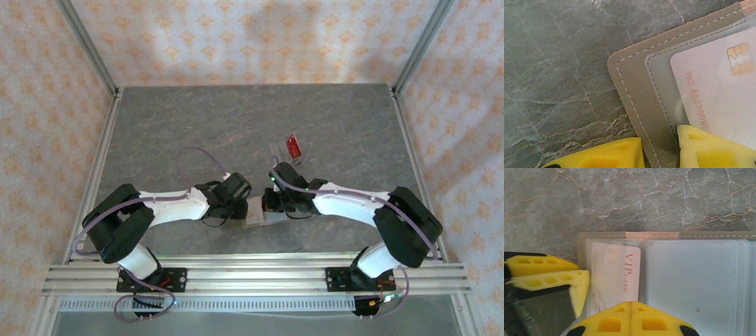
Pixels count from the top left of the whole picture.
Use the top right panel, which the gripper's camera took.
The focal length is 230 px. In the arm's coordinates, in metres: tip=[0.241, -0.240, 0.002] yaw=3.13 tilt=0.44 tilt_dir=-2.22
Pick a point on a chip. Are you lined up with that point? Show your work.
Chip: at (739, 57)
Going straight down, the gripper lands at: (657, 137)
Error right in the image ≈ 0.034 m
Error up in the image ≈ 0.031 m
Image right, in the arm's axes = (cos(yaw), sin(yaw)) = (cos(3.13), sin(3.13)) = (-1.000, 0.012)
Image up, in the arm's axes = (-sin(yaw), cos(yaw)) = (-0.012, -1.000)
Move = error right · image right + error up · image up = 0.034 · (-1.000, 0.012) + 0.031 · (-0.012, -1.000) = (-0.034, -0.031) m
Target = tip + move = (0.241, -0.240) + (-0.034, -0.031) = (0.207, -0.271) m
Length of the move = √((-0.034)² + (-0.031)²) = 0.046 m
Lined up (within 0.02 m)? 0.046 ≥ 0.02, so no
